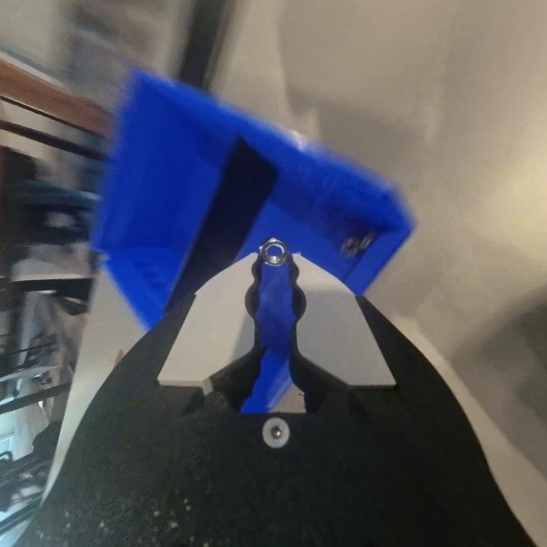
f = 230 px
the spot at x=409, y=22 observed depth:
19 cm
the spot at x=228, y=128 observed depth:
21 cm
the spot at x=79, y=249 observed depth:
240 cm
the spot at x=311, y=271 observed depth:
11 cm
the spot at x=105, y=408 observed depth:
6 cm
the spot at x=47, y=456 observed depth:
247 cm
